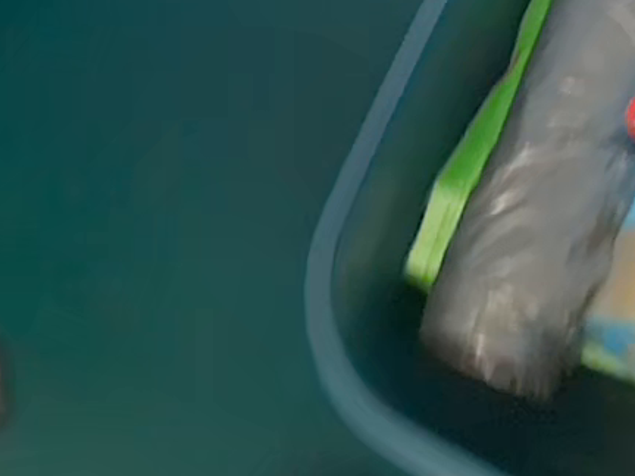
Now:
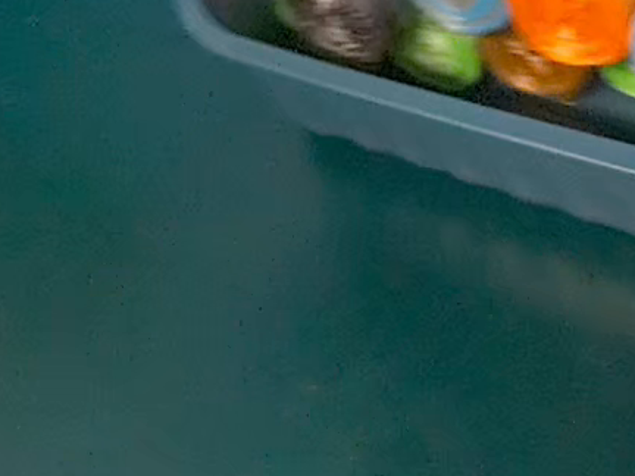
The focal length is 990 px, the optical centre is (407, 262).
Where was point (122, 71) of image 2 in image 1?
[177, 285]
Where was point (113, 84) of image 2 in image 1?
[168, 304]
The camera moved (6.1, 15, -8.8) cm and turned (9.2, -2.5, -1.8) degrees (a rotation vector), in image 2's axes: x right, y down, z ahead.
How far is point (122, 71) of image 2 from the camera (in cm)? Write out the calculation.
In image 1: (177, 285)
Lens distortion: small, but non-square pixels can throw off triangulation
Depth by eye: about 46.3 cm
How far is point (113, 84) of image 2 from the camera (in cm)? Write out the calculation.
In image 1: (168, 304)
Lens distortion: small, but non-square pixels can throw off triangulation
Depth by eye: about 46.0 cm
